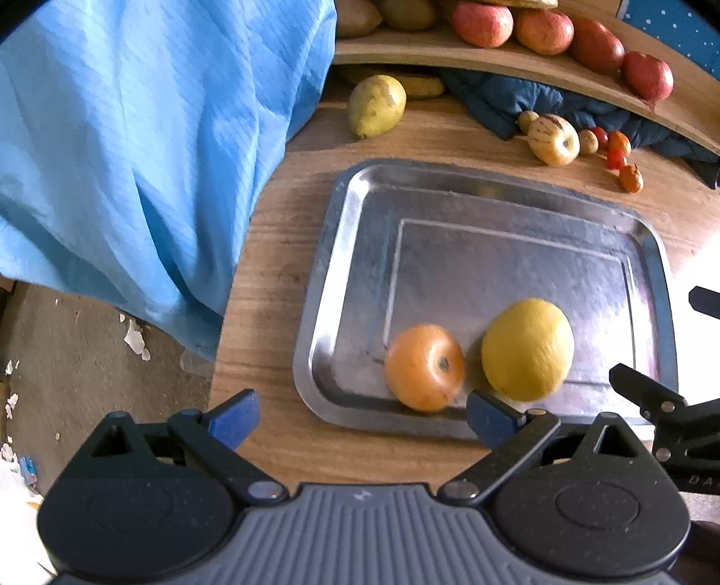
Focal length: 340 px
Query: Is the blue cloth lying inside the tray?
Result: No, the light blue cloth hangs at the left, outside the tray.
Query: Need the closer of the metal tray at (324, 279) and pixel (219, 252) to the camera.
Result: It's the metal tray at (324, 279).
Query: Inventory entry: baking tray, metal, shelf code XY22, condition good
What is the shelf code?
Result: XY22
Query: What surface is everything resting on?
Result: A wooden tabletop with visible grain.
Query: how far away is the metal tray at (324, 279) from pixel (107, 400)
Roughly is fine.
Result: ~1212 mm
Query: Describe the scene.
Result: A black gripper with blue-tipped fingers is held over a wooden table with a metal tray that holds an orange round item and a yellow one. More fruit-like items sit behind the tray and on a curved wooden shelf. A light blue cloth hangs on the left, above a dirty floor with scraps on it.
